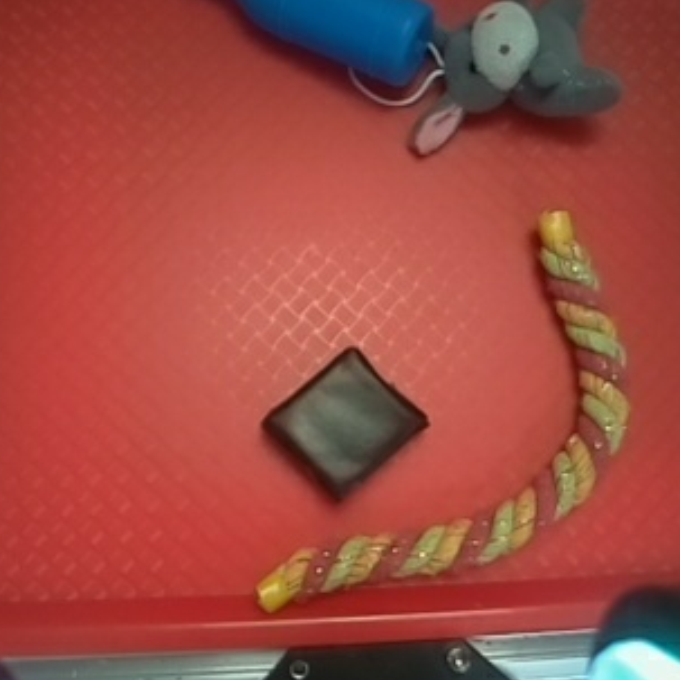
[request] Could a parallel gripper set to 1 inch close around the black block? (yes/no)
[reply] no
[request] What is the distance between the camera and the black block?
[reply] ~10.4 inches
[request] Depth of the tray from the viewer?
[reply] ~11.4 inches
